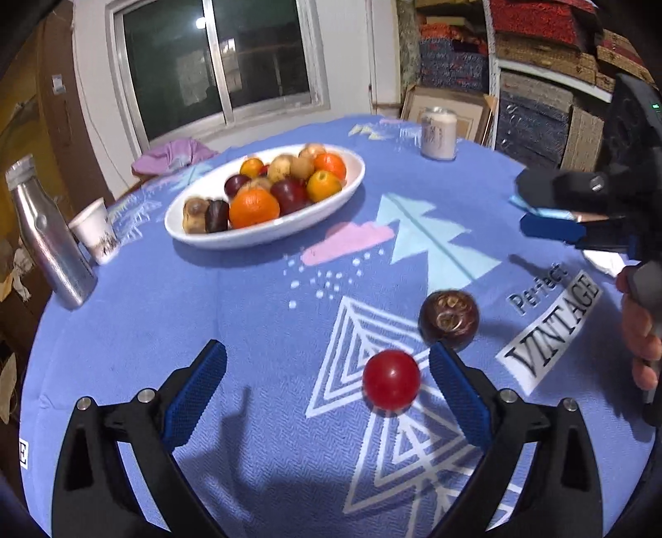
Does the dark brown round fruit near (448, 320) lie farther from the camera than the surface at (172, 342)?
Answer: no
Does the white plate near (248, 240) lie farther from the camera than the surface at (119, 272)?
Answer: no
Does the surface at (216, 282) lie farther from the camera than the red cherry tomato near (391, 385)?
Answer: yes
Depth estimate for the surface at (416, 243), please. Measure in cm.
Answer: roughly 22.5cm
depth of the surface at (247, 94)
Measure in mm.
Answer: roughly 1175mm
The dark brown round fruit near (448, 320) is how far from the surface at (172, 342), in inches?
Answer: roughly 7.9in
